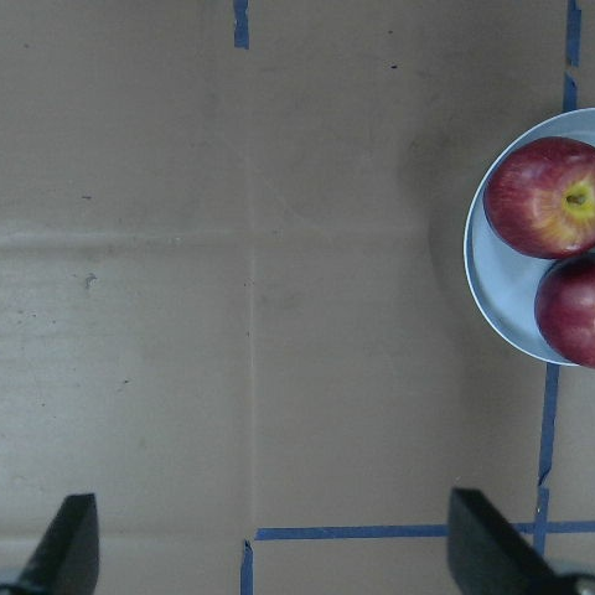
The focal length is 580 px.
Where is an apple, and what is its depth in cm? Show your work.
Location: (553, 192)
Endpoints: (552, 136), (552, 258)
Size in the image = 258 - 136 = 122 px
Actual size ≈ 7.7 cm
Depth = focal length * actual size / size in the image = 580 * 7.7 / 122 = 36.6 cm
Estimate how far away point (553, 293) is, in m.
0.396
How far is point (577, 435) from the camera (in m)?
0.453
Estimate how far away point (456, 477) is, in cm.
45.8
